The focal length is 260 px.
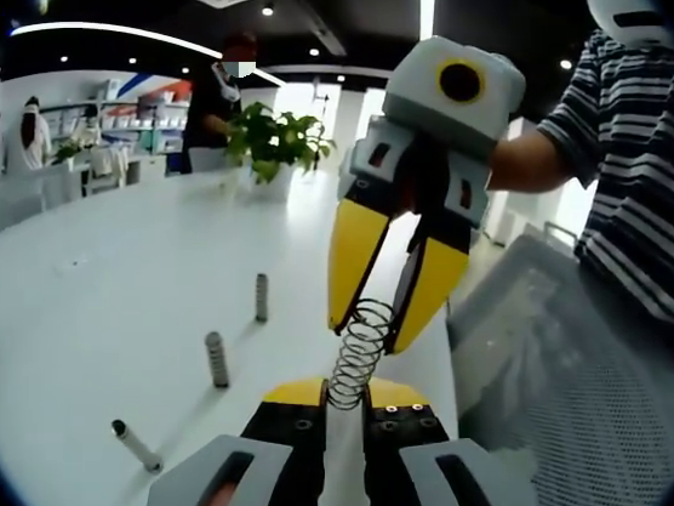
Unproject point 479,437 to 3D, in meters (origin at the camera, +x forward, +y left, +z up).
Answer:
(0.175, -0.138, -0.182)

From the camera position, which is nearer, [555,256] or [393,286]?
[555,256]

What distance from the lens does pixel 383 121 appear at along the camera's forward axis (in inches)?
5.65

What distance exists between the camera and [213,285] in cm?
32.2

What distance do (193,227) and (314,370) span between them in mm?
442

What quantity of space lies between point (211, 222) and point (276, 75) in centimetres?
543.5

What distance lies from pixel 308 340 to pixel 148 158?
3.129 m

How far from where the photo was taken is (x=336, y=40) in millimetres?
3072

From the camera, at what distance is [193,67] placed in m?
3.281

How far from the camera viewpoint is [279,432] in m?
0.062

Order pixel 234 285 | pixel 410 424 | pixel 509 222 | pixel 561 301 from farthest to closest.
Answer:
pixel 509 222 > pixel 234 285 > pixel 561 301 > pixel 410 424

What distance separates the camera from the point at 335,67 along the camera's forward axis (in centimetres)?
391.0

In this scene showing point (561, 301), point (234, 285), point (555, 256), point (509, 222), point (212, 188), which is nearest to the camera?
point (561, 301)

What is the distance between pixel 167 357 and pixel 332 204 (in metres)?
0.783

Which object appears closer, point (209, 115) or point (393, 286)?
point (393, 286)

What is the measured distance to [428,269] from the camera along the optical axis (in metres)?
0.092

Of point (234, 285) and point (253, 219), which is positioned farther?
point (253, 219)

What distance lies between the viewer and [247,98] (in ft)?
15.212

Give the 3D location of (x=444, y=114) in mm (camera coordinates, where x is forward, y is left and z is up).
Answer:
(125, -61, 82)

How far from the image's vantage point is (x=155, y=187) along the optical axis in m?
0.830

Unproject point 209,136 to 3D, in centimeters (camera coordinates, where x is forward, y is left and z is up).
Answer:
(118.1, 70.8, 63.9)

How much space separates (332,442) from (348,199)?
17.3cm

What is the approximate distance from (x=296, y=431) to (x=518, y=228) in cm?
451.1
